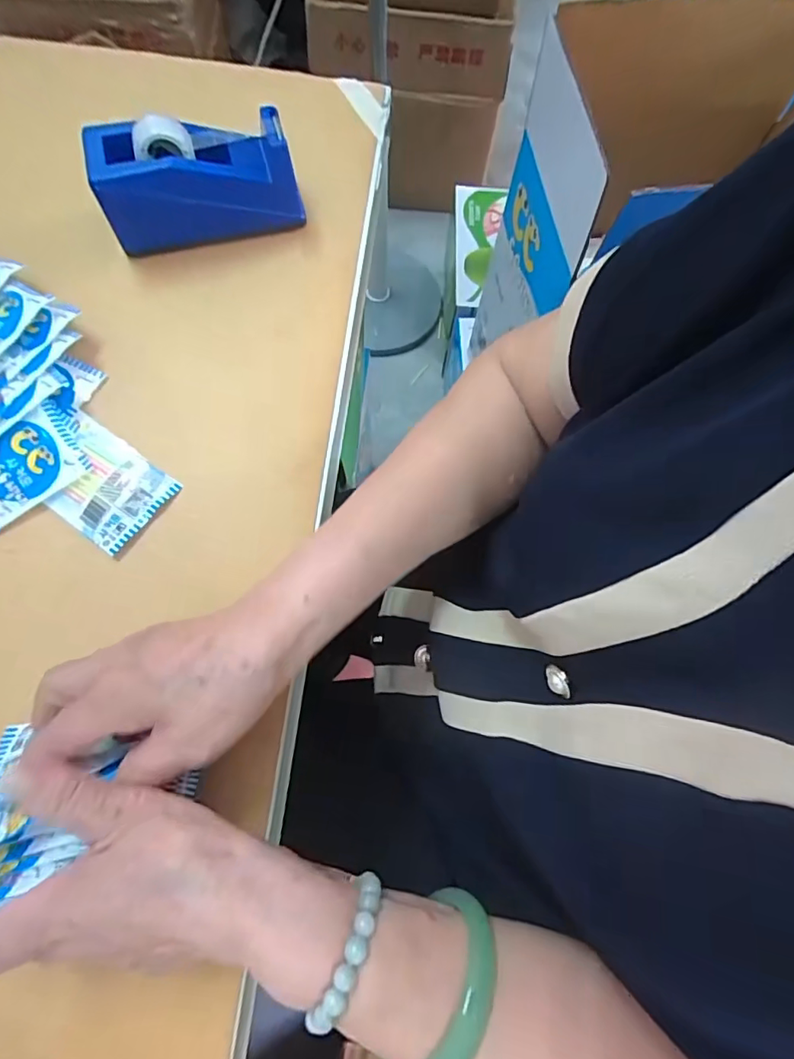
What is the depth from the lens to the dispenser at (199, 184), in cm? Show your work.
Edge pixels: (92, 193), (291, 157)
True size across the view ≈ 16.0 cm
Size in pixels = √((291 - 92)² + (193 - 157)²) = 202 px
Focal length ≈ 530 px
Depth = focal length · true size / size in pixels = 530 · 16.0 / 202 = 42.0 cm
